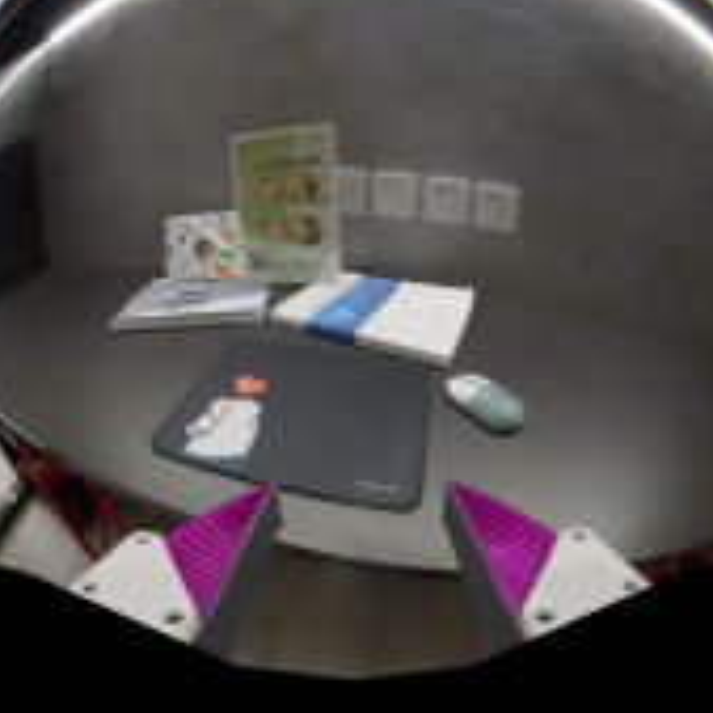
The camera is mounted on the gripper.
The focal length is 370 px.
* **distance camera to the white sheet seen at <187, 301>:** 650mm
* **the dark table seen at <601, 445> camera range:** 378mm
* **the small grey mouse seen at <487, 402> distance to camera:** 414mm
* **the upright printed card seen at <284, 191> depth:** 643mm
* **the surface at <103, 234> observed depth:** 844mm
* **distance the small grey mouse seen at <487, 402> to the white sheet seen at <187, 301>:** 555mm
